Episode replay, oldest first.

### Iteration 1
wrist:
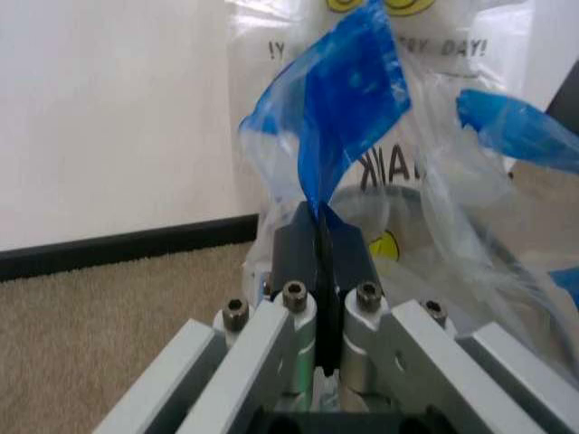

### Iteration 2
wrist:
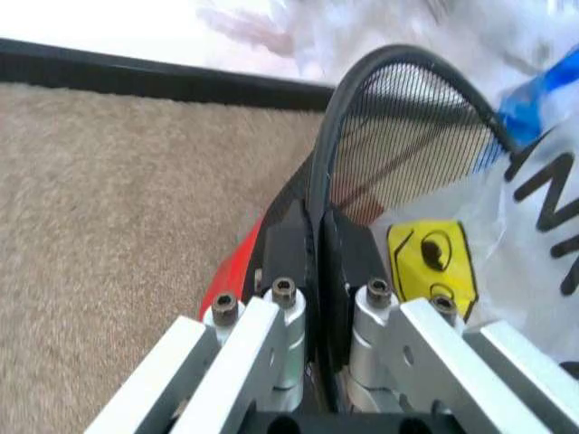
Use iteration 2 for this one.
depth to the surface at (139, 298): 13.3 inches
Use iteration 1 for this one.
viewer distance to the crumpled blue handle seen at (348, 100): 5.8 inches
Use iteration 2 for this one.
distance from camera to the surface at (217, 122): 16.8 inches
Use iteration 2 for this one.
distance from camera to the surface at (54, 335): 11.7 inches
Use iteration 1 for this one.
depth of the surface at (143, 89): 15.2 inches
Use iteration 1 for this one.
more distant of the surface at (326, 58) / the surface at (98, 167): The surface at (98, 167)
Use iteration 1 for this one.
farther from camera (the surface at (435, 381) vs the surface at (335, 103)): The surface at (335, 103)
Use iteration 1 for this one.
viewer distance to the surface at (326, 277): 4.0 inches
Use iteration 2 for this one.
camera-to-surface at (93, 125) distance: 14.1 inches
